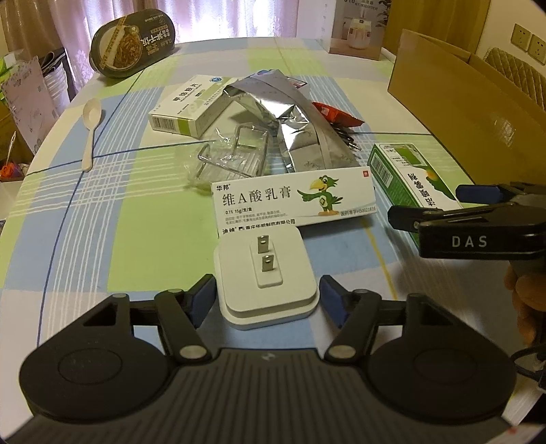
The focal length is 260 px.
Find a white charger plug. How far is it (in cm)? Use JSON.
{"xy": [266, 277], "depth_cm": 14.0}
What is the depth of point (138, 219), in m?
0.21
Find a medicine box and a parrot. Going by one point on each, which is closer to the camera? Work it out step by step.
Medicine box: pixel (191, 106), depth ~ 27.5 cm
Parrot: pixel (325, 199), depth ~ 18.6 cm
Compare the depths: 18.6 < 27.5
Answer: parrot
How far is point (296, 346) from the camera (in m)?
0.15
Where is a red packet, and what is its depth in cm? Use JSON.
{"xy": [336, 114], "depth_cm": 27.1}
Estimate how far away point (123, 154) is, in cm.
25.8
